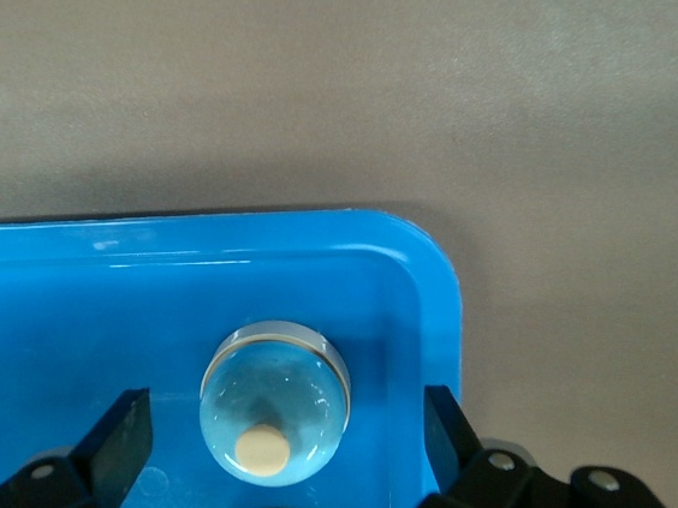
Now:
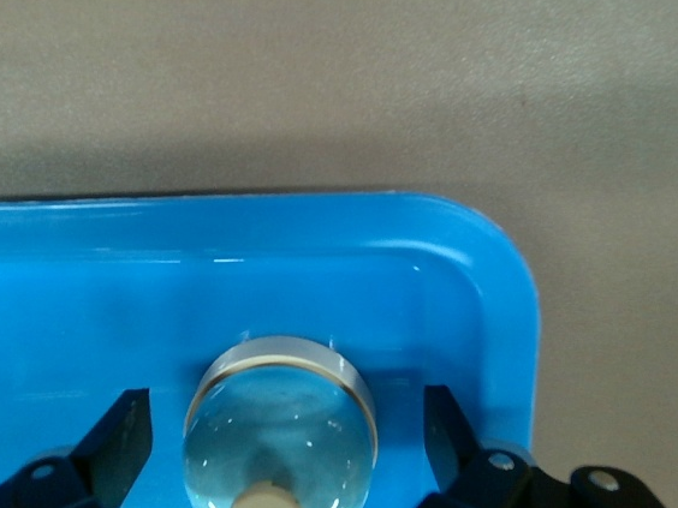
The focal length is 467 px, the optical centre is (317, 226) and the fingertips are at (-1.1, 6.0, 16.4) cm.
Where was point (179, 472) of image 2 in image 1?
[197, 425]
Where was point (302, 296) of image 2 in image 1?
[289, 288]
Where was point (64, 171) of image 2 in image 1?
[107, 195]
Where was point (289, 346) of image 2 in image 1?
[280, 327]
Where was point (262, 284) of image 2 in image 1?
[258, 279]
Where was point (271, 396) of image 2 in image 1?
[266, 363]
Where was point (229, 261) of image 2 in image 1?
[232, 263]
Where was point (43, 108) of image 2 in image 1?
[93, 149]
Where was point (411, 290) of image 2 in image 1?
[373, 282]
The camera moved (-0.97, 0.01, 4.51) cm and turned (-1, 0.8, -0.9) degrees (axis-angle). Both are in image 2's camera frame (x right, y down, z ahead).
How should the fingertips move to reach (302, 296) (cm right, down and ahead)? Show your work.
In image 1: (289, 288)
Lens distortion: small
Without the rotation = (289, 288) rotated by (1, -0.8, 0.9) degrees = (282, 279)
Disparity in x = 282 − 302 = -20 px
Pixels from centre = 282 − 317 = -35 px
Depth = (focal length × move right − pixels from centre × move ahead) / disparity = (467 × (-0.97) − (-35) × 4.51) / (-20) = (-452.99 − (-157.85)) / (-20) = -295.14 / (-20) = 14.8 cm
Right of the camera = (x − centre x) × depth / focal length = (302 − 317) × 14.8 / 467 = -0.5 cm
Down from the camera = (y − centre y) × depth / focal length = (296 − 226) × 14.8 / 467 = 2.2 cm
Offset = (right, down, depth) − fingertips = (-0.5, 2.2, 14.8) − (-1.1, 6.0, 16.4) = (0.6, -3.8, -1.6) cm
Would the fingertips close on that exact spot? no
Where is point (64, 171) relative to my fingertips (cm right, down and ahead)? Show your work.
In image 1: (107, 195)
Lens distortion: small
Without the rotation = (107, 195) rotated by (1, -0.8, 0.9) degrees = (99, 183)
Disparity in x = 99 − 64 = 35 px
Pixels from centre = 99 − 317 = -218 px
Depth = (focal length × move right − pixels from centre × move ahead) / disparity = (467 × (-0.97) − (-218) × 4.51) / 35 = (-452.99 − (-983.18)) / 35 = 530.19 / 35 = 15.1 cm
Right of the camera = (x − centre x) × depth / focal length = (64 − 317) × 15.1 / 467 = -8.2 cm
Down from the camera = (y − centre y) × depth / focal length = (171 − 226) × 15.1 / 467 = -1.8 cm
Offset = (right, down, depth) − fingertips = (-8.2, -1.8, 15.1) − (-1.1, 6.0, 16.4) = (-7.1, -7.8, -1.3) cm
Would the fingertips close on that exact spot? no
